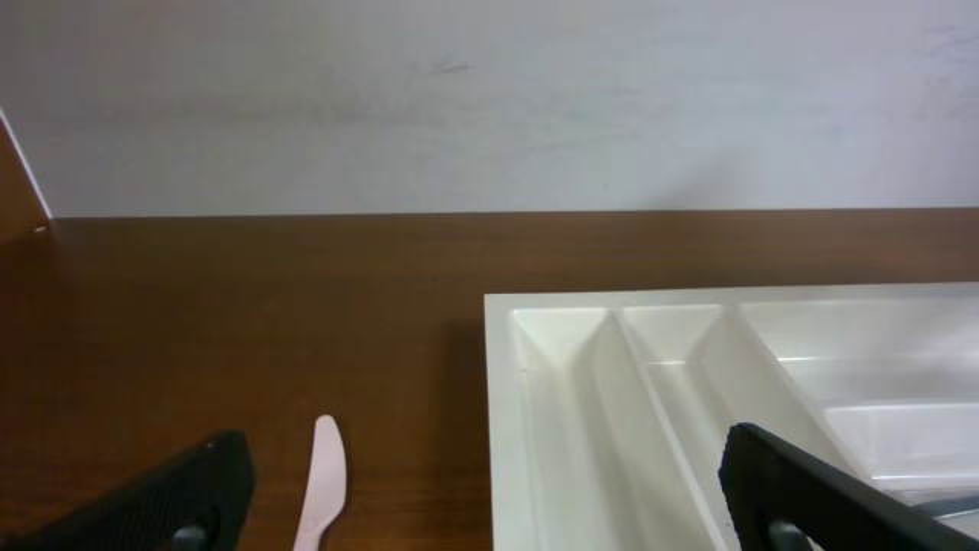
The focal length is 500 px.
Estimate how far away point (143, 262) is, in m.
0.523
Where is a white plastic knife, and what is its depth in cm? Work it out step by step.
Pixel: (323, 482)
Endpoints: (307, 482), (346, 489)
Size in the image = sqrt((346 - 307)^2 + (489 - 482)^2) = 40 px
True size ≈ 2.4 cm
Depth = focal length * true size / size in the image = 500 * 2.4 / 40 = 30.0 cm
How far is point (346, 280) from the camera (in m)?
0.483
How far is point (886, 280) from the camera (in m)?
0.471
